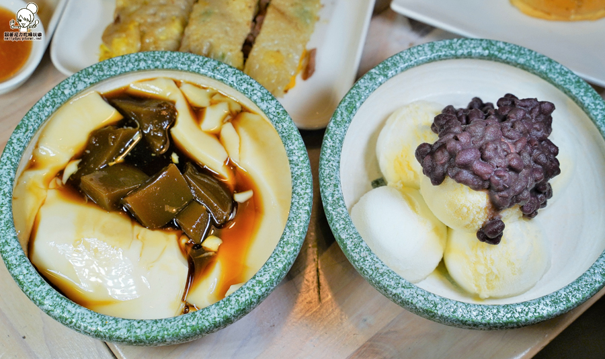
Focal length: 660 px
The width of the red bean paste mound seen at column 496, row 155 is 62 mm.
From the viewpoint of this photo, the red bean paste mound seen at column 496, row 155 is 306 mm away.
